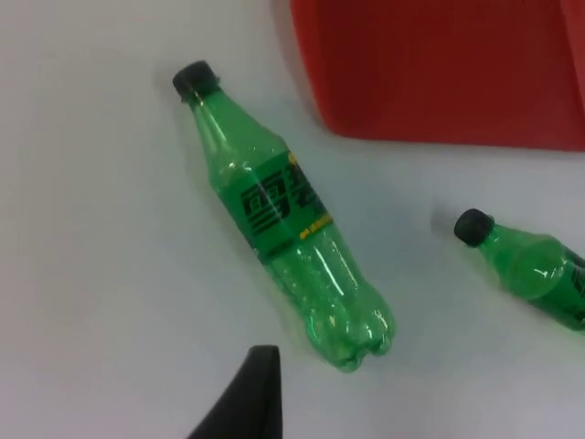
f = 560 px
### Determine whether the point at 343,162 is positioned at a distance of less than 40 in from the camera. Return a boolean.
true

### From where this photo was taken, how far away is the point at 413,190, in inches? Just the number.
19.5

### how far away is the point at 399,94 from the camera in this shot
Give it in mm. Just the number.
507

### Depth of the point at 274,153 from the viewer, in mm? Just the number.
383

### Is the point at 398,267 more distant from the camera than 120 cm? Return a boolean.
false

